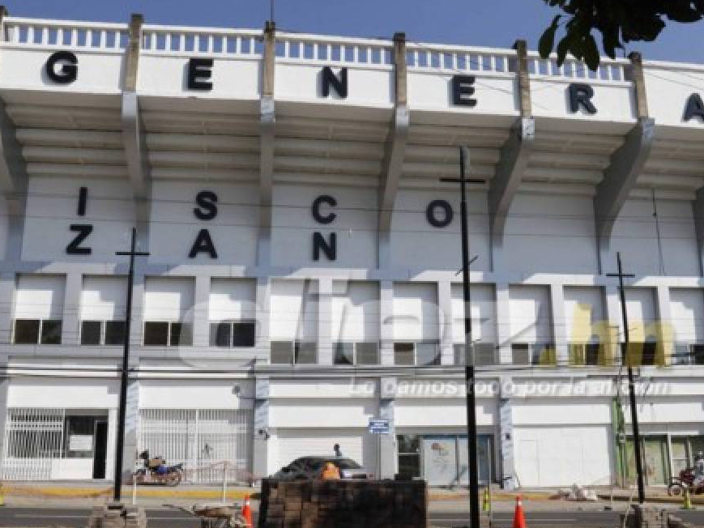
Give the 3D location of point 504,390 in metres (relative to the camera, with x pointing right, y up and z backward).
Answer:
(6.53, -5.43, -32.17)

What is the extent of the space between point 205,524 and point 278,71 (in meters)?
19.6

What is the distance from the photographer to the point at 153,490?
89.6 feet

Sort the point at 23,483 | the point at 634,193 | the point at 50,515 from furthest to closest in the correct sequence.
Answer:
the point at 634,193
the point at 23,483
the point at 50,515

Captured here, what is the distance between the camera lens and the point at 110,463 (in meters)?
30.1

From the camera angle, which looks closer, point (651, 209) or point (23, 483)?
point (23, 483)

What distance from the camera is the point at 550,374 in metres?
32.7

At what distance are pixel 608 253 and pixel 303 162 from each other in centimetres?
1462

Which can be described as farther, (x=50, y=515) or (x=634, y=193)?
(x=634, y=193)

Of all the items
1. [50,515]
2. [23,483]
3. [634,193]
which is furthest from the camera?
[634,193]

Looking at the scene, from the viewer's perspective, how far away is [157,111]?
30.4m

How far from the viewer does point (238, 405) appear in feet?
103

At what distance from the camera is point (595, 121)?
103ft

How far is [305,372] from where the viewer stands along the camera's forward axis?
103 feet

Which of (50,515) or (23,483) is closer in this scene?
(50,515)

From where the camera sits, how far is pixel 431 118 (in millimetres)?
31146

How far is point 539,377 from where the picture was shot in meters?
32.7

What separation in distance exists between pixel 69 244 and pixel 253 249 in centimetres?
764

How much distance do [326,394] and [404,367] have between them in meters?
3.48

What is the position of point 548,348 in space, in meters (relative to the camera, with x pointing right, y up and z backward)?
(8.75, -3.76, -33.30)

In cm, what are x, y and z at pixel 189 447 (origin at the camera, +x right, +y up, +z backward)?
(-655, -743, -3073)

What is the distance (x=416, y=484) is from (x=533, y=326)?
23.9 meters

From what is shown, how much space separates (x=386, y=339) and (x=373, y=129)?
8.92m
